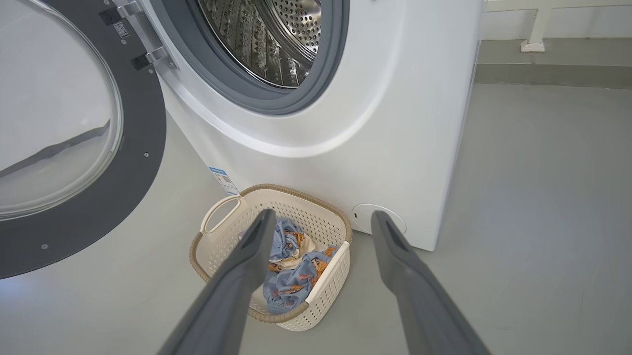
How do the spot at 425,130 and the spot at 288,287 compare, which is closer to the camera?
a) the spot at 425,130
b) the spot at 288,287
a)
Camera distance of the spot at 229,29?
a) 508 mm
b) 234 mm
a)
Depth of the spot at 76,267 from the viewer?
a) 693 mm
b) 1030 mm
a)
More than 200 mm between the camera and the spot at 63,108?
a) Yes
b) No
a)
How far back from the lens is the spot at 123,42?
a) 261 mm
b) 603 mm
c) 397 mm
c)
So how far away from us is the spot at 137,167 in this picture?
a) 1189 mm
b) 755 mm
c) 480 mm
c)
